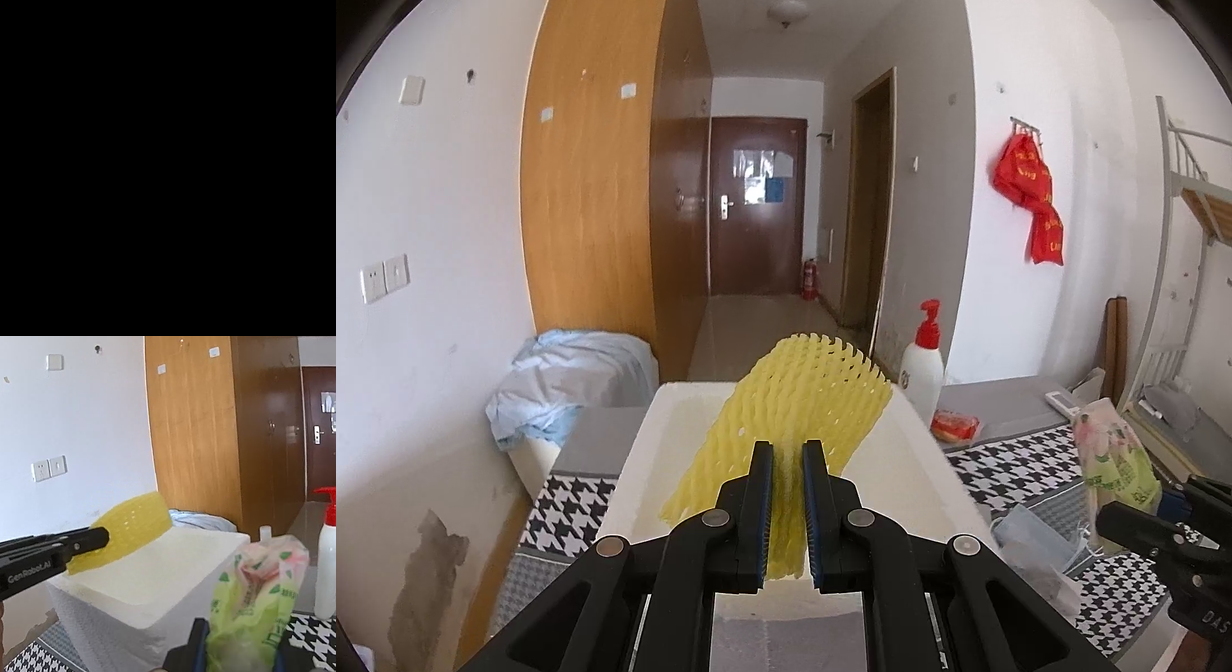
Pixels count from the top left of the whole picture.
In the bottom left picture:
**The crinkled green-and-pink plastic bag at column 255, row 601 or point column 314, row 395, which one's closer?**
The crinkled green-and-pink plastic bag at column 255, row 601, it seems.

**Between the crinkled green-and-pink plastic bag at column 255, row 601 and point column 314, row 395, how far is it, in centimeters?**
About 388.8 centimeters apart.

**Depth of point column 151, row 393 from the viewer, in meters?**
1.626 meters or so.

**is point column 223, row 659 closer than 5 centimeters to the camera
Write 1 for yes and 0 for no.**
0

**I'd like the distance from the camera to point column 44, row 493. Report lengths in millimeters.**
Point column 44, row 493 sits about 1143 millimeters away.

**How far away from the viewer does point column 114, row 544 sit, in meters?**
That's 0.236 meters.

